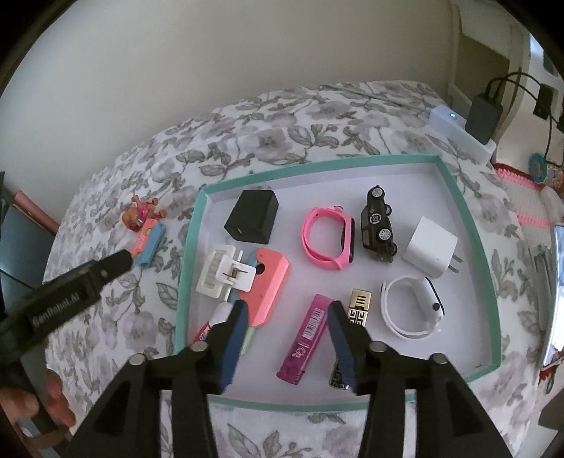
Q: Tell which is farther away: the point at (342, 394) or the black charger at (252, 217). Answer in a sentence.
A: In this photo, of the point at (342, 394) and the black charger at (252, 217), the more distant one is the black charger at (252, 217).
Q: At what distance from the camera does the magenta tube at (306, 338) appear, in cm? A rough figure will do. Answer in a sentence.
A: Looking through the camera, the magenta tube at (306, 338) is about 17 cm away.
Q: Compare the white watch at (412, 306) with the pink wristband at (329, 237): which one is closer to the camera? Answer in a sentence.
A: Between the white watch at (412, 306) and the pink wristband at (329, 237), the one more in the foreground is the white watch.
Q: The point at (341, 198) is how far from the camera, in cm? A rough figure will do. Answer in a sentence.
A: In camera coordinates, the point at (341, 198) has a depth of 22 cm.
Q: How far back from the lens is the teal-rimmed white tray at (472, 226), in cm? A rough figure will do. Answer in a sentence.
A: The teal-rimmed white tray at (472, 226) lies at roughly 15 cm from the camera.
